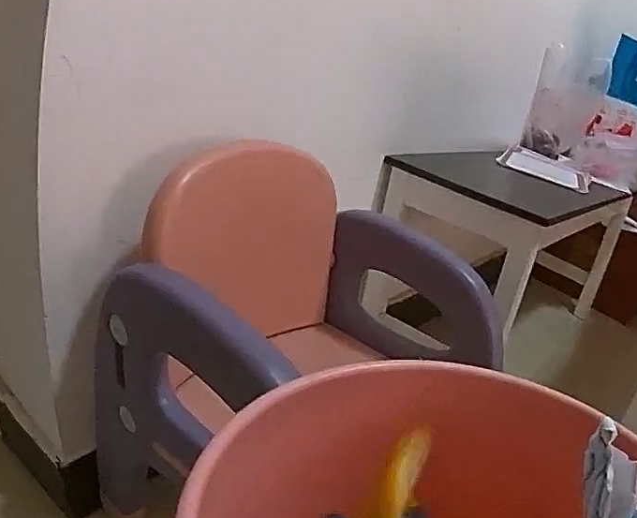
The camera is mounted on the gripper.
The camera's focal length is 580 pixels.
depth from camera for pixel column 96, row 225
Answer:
about 60.9 centimetres
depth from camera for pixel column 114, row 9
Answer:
about 52.3 centimetres
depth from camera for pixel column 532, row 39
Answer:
about 130.3 centimetres
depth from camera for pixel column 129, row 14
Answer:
about 53.9 centimetres
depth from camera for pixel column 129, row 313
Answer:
about 52.9 centimetres
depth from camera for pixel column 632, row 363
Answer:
about 144.6 centimetres
